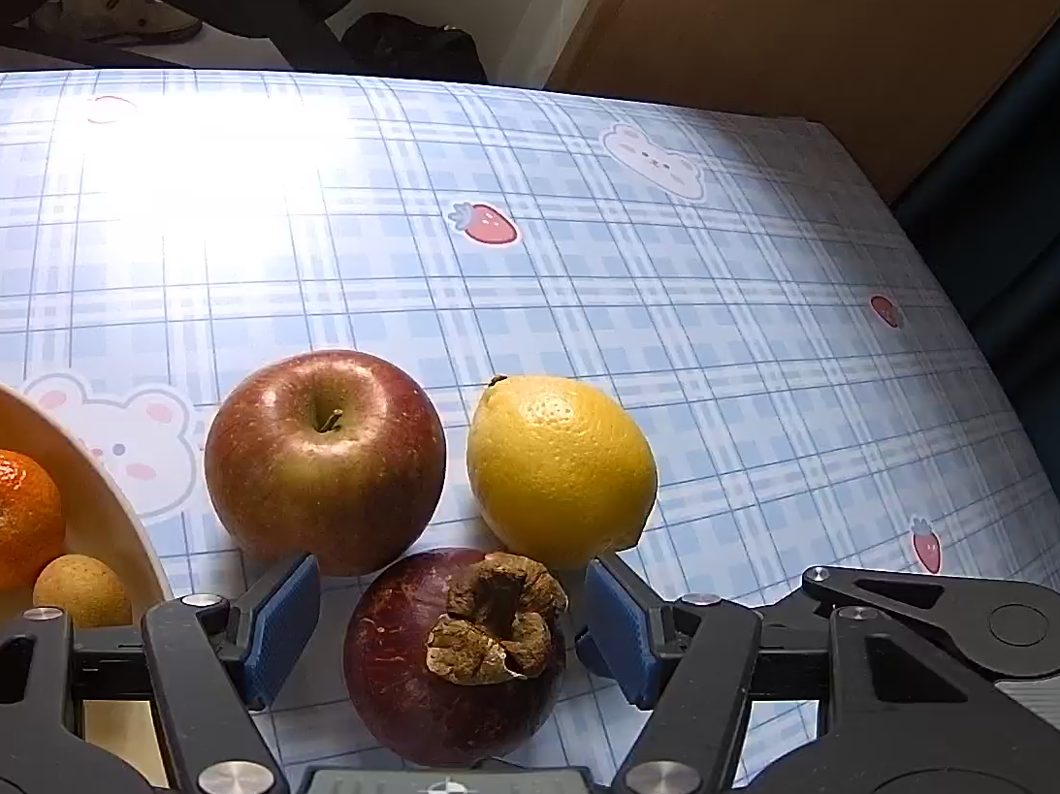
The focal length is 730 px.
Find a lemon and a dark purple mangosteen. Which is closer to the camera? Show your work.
Lemon: at (561, 474), depth ~ 19.8 cm
Dark purple mangosteen: at (453, 658), depth ~ 15.0 cm
Compare the depths: 15.0 < 19.8
Answer: dark purple mangosteen
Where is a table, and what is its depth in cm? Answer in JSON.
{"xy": [561, 262], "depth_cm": 30.7}
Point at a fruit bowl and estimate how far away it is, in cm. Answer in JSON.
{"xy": [113, 503], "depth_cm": 16.9}
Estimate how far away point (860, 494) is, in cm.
29.4
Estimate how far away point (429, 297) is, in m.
0.27
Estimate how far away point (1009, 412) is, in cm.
39.4
